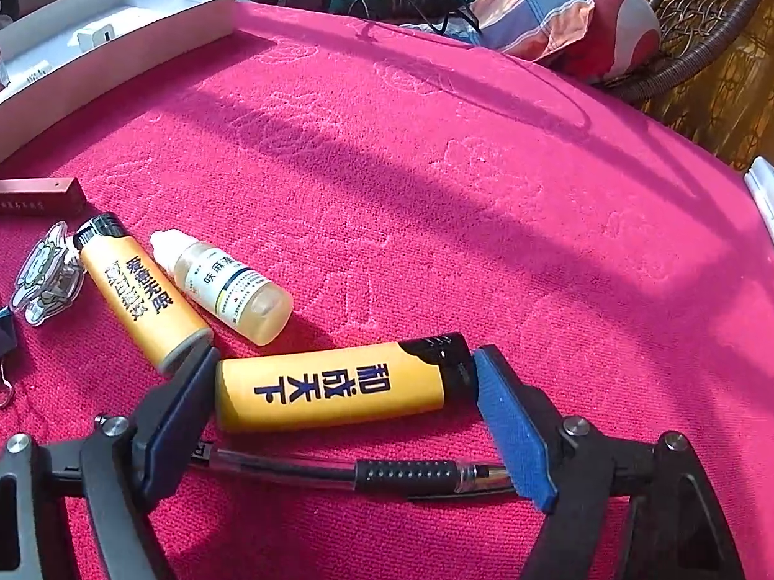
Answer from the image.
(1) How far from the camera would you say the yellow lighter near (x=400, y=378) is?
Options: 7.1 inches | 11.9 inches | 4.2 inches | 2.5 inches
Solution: 4.2 inches
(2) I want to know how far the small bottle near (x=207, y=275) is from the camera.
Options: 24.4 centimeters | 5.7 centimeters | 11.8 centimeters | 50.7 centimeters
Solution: 11.8 centimeters
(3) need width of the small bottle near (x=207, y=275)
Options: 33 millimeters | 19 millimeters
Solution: 19 millimeters
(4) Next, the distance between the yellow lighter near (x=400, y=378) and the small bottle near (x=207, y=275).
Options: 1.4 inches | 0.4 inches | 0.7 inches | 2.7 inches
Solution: 2.7 inches
